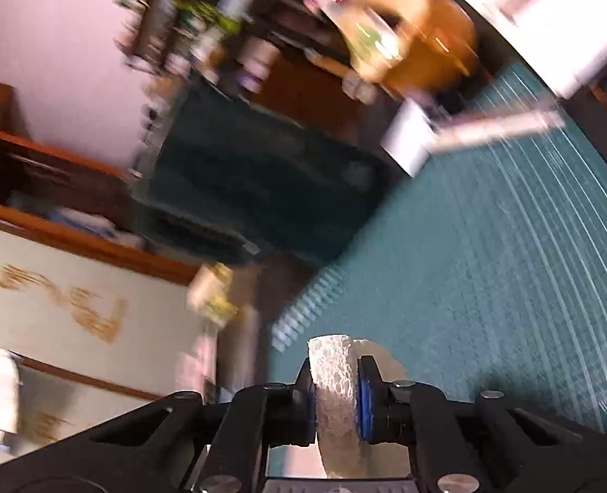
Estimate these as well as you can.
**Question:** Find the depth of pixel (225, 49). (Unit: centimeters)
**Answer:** 186.4 centimeters

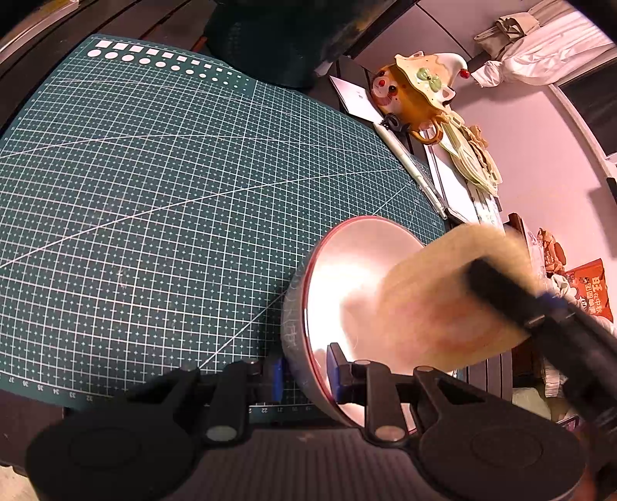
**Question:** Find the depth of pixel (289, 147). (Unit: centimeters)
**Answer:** 22.8 centimeters

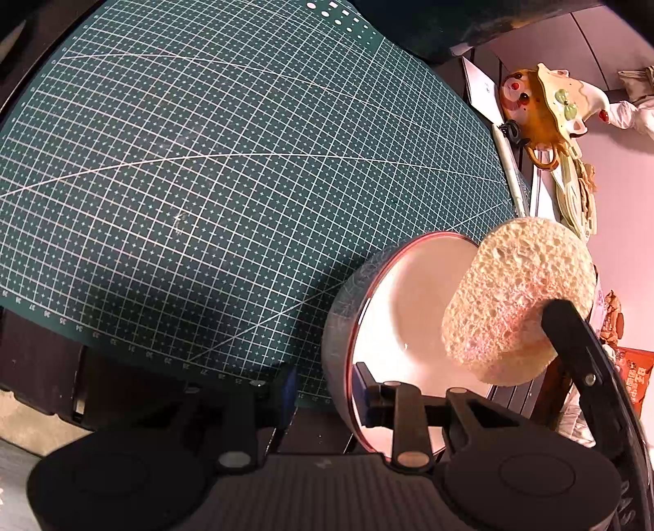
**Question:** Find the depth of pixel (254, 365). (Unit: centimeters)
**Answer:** 16.1 centimeters

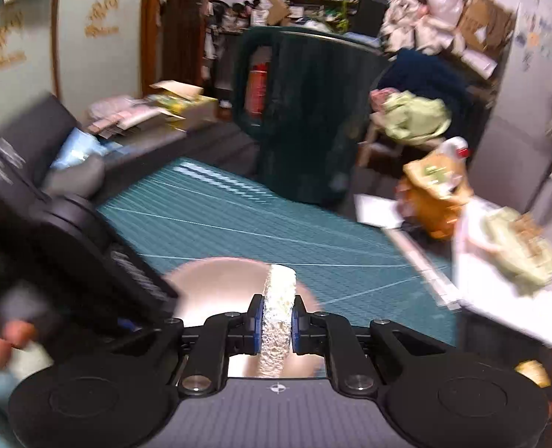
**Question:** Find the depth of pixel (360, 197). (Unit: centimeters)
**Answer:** 40.8 centimeters

